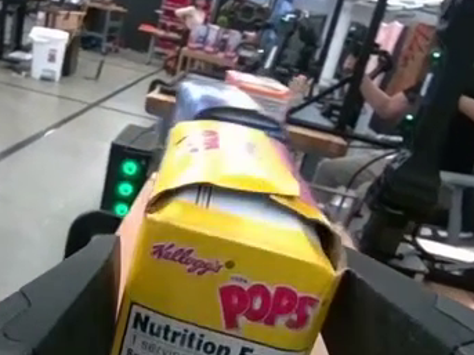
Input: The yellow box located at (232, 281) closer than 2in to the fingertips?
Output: yep
